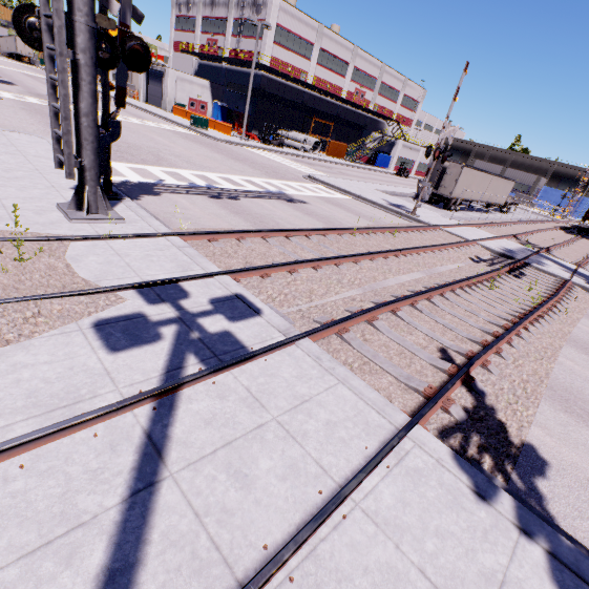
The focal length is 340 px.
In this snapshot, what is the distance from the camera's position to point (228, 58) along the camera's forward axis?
4321cm

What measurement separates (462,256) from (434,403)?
11880 millimetres

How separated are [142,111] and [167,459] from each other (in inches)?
1804

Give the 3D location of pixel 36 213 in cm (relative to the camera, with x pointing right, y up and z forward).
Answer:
(-546, 169, 735)

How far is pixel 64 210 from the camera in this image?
7609mm

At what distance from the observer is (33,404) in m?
3.32

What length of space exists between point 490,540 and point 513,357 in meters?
4.96

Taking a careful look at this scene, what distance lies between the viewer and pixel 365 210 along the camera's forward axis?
19230 millimetres

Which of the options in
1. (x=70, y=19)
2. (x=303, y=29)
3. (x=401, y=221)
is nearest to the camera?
(x=70, y=19)

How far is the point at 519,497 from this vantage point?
3891 millimetres

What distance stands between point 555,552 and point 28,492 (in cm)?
479

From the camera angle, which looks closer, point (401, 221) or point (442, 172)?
point (401, 221)

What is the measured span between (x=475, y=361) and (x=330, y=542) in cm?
446

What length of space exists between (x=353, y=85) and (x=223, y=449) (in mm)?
63172

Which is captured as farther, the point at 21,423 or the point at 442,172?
the point at 442,172

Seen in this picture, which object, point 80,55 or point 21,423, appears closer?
point 21,423

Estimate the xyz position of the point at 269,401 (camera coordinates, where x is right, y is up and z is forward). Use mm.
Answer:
(-305, -1325, 4079)

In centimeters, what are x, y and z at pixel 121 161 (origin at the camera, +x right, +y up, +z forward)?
(-744, 570, 1495)

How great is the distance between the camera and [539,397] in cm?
610

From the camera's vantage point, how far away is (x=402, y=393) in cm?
509

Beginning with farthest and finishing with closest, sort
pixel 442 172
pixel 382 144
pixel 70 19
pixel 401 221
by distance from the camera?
pixel 382 144, pixel 442 172, pixel 401 221, pixel 70 19

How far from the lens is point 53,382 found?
3.61 meters

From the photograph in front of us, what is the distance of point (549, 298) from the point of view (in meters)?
10.9
